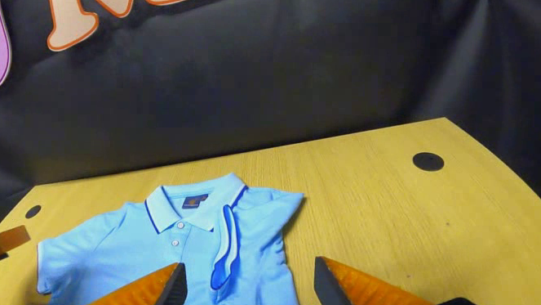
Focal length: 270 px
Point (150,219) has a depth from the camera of 14.6 inches.
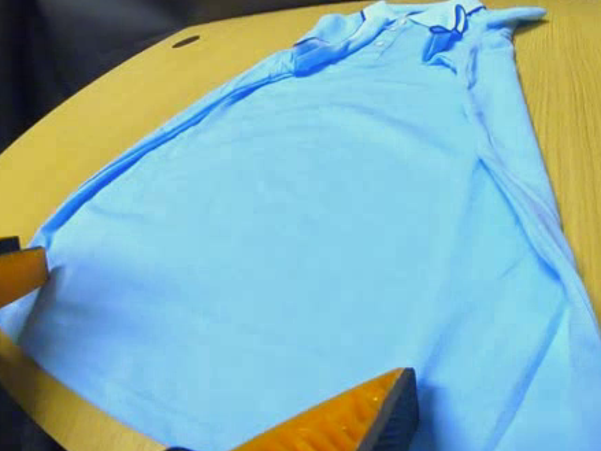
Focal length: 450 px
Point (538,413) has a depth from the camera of 5.1 inches.
